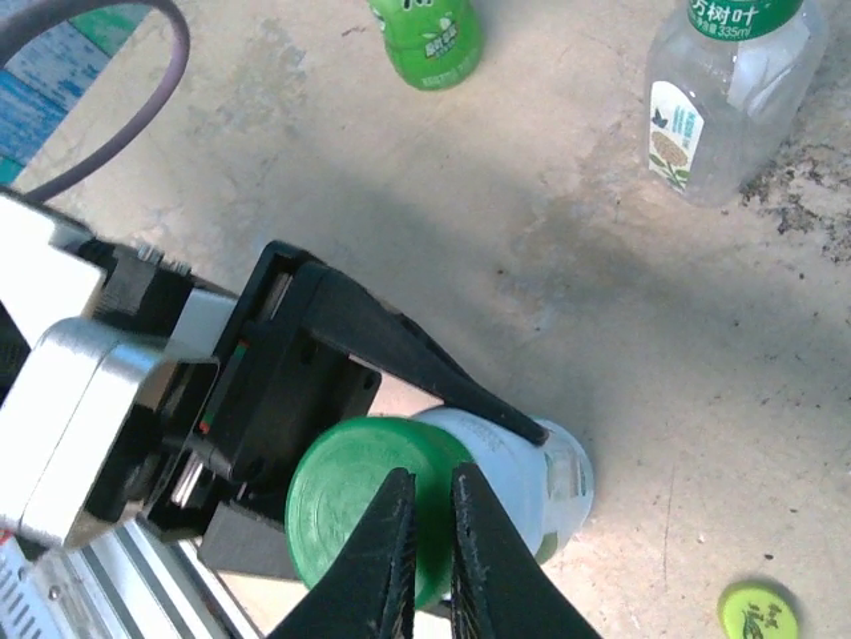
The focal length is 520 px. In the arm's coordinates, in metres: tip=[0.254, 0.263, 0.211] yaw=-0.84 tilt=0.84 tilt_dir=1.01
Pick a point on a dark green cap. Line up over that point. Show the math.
Dark green cap: at (349, 503)
Going straight down, the gripper lands at: (443, 493)
Offset right in the picture ≈ -0.020 m
Offset up in the picture ≈ -0.002 m
Picture right, in the arm's axes = (cos(yaw), sin(yaw)) = (cos(-0.84), sin(-0.84)) = (0.667, -0.745)
Picture up, in the arm's axes = (-sin(yaw), cos(yaw)) = (0.745, 0.667)
Move = offset right × picture right + offset up × picture up = -0.020 × (0.667, -0.745) + (-0.002) × (0.745, 0.667) = (-0.015, 0.014) m
New position = tip + move = (0.254, 0.263) + (-0.015, 0.014) = (0.239, 0.277) m
Distance to move = √((-0.015)² + 0.014²) = 0.021 m
Lined up before moving (within 0.02 m)? 0.021 ≥ 0.02, so no
